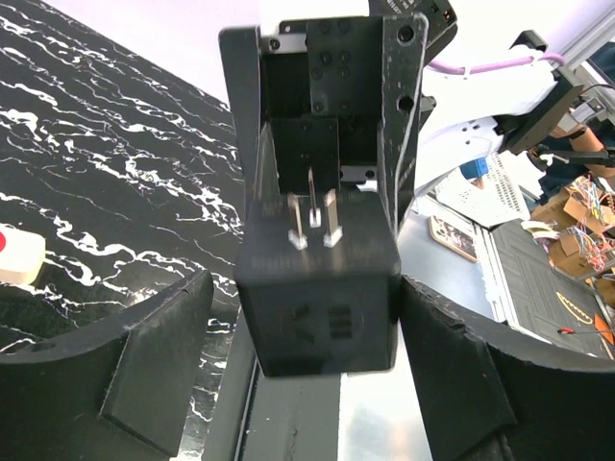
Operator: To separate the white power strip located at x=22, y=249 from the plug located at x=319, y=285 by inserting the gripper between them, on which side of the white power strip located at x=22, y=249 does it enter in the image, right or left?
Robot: right
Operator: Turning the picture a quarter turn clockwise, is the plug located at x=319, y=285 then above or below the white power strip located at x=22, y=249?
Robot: below
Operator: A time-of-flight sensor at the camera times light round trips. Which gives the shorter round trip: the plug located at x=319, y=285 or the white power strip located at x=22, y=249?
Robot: the plug
